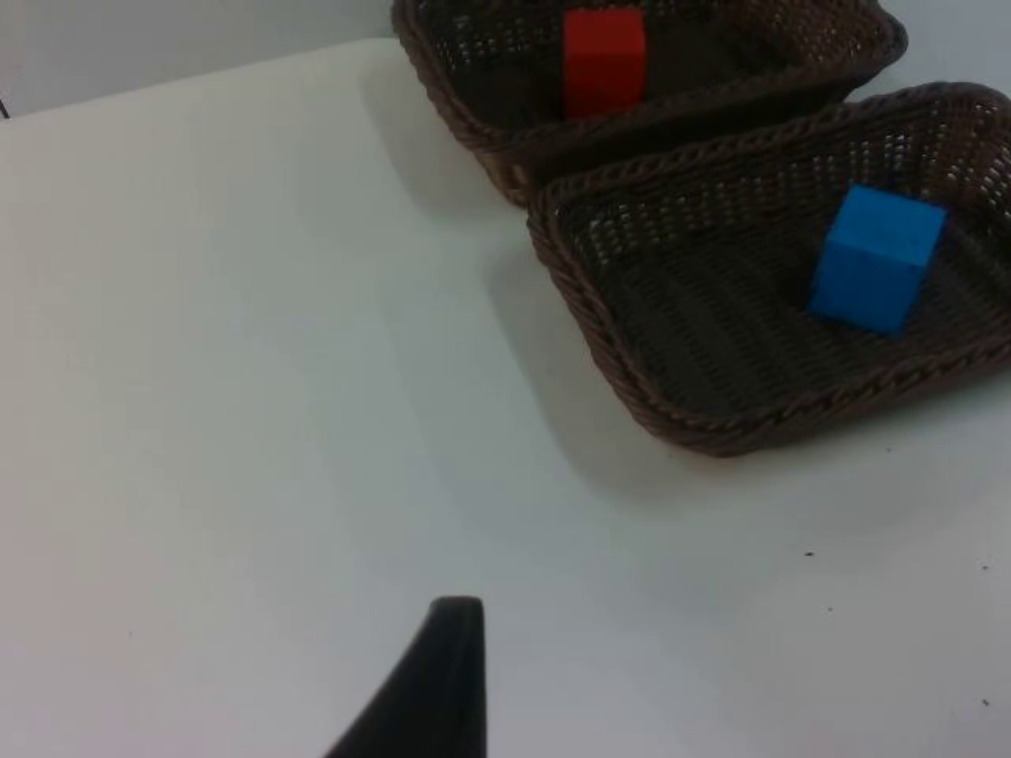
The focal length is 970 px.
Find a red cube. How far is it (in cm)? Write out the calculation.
Pixel: (605, 40)
Endpoints: (564, 63), (645, 63)
Apparent size = 645 - 564 = 81 px
Real size: about 4.9 cm
Distance = focal length * real size / apparent size = 970 * 4.9 / 81 = 58.7 cm
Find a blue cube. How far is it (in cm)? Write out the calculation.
Pixel: (882, 237)
Endpoints: (854, 325), (897, 196)
Apparent size = sqrt((897 - 854)^2 + (325 - 196)^2) = 136 px
Real size: about 6.9 cm
Distance = focal length * real size / apparent size = 970 * 6.9 / 136 = 49.2 cm
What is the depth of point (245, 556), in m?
0.453
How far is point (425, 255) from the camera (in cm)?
58.3
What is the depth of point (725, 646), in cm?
41.9
